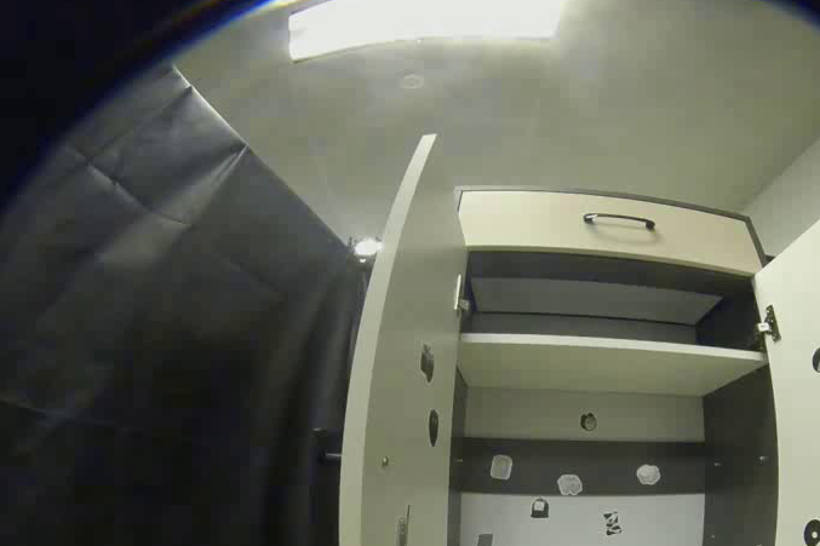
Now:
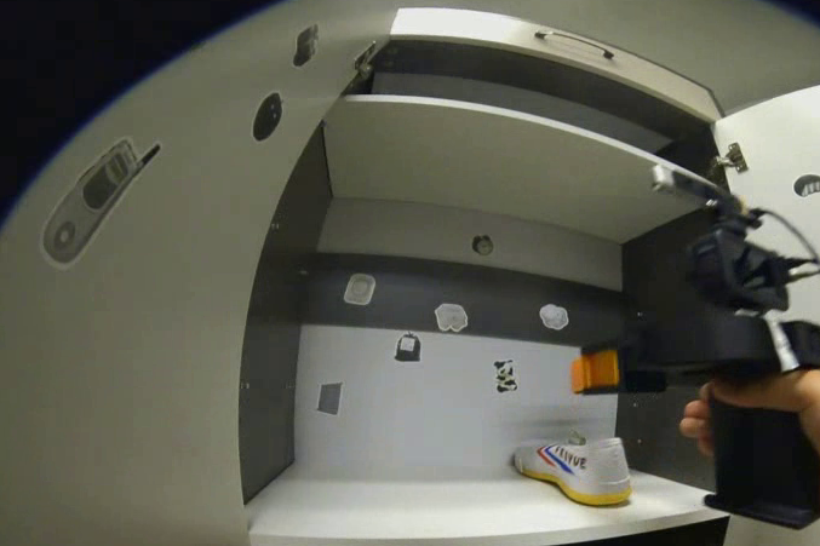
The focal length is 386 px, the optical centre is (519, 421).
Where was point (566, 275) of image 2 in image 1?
[655, 437]
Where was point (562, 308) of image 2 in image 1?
[655, 466]
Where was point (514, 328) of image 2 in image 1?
[617, 487]
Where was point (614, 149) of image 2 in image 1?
[663, 352]
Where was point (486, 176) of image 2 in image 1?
[580, 376]
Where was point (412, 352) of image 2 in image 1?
[543, 511]
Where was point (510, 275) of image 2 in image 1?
[611, 445]
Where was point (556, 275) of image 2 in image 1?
[647, 439]
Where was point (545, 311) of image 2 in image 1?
[641, 471]
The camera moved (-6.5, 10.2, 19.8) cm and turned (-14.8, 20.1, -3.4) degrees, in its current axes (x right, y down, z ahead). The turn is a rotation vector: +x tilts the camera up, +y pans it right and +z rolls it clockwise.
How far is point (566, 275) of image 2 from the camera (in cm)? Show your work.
Same point in image 1: (655, 437)
Lens distortion: too large to triangulate
Depth ≈ 55.0 cm
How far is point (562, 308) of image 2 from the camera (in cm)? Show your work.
Same point in image 1: (655, 466)
Lens distortion: too large to triangulate
Depth ≈ 55.5 cm
